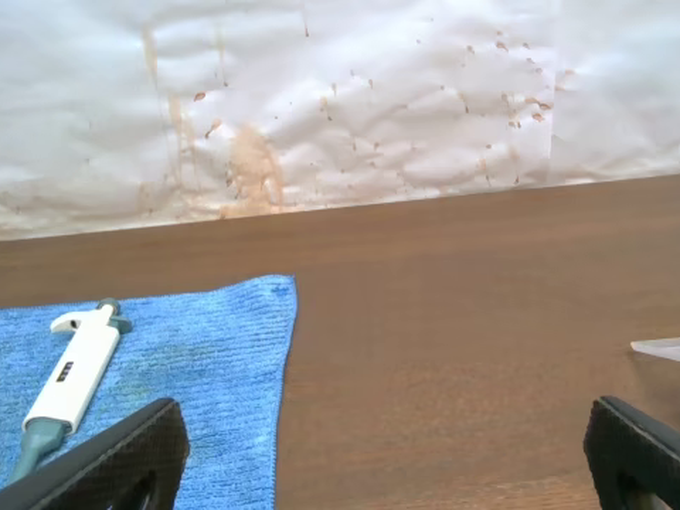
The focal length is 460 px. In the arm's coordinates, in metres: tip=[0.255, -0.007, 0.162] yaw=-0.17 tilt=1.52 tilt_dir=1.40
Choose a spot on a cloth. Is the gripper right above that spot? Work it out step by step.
Cloth: at (200, 354)
Spot straight below the gripper: below the image
Gap right in the image ≈ -0.165 m
Gap up in the image ≈ 0.209 m
Image right, in the arm's axes = (cos(yaw), sin(yaw)) = (cos(-0.17), sin(-0.17)) = (0.986, -0.169)
Image up, in the arm's axes = (-sin(yaw), cos(yaw)) = (0.169, 0.986)
Move = gap right · image right + gap up · image up = -0.165 · (0.986, -0.169) + 0.209 · (0.169, 0.986) = (-0.127, 0.234) m
Goal = tip + move = (0.255, -0.007) + (-0.127, 0.234) = (0.128, 0.227) m
Length of the move = √((-0.127)² + 0.234²) = 0.266 m
Lined up (within 0.02 m)? 0.266 ≥ 0.02, so no
